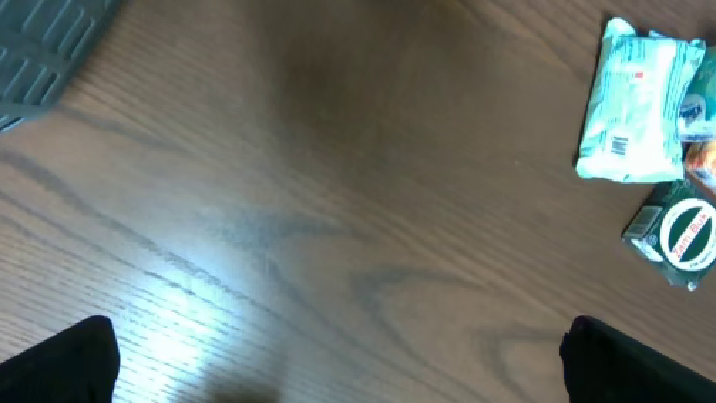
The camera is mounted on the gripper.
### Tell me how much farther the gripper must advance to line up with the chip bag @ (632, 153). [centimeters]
24.8 centimeters

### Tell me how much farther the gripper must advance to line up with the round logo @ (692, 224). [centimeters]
23.6 centimeters

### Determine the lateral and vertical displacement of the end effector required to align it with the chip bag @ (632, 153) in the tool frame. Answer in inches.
Right: 8.7 inches, down: 2.4 inches

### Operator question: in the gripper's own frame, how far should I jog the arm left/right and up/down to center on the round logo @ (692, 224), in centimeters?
Right: 27.7 centimeters, down: 11.5 centimeters

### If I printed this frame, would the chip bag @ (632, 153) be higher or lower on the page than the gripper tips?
Higher

